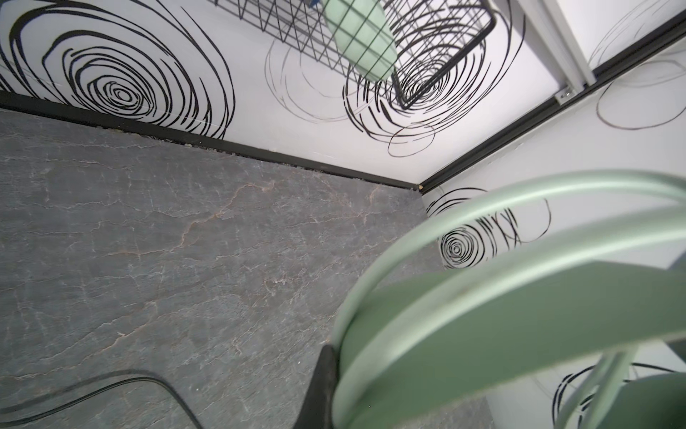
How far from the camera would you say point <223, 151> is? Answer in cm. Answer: The depth is 45.1 centimeters.
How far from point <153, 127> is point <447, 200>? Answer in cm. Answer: Approximately 75.4 centimeters.
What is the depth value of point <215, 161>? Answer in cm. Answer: 41.8 centimeters, roughly.
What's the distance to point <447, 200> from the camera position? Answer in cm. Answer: Point <447, 200> sits about 76.3 centimeters away.
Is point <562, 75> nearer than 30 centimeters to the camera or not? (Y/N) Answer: N
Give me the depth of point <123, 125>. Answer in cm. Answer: About 37.4 centimeters from the camera.
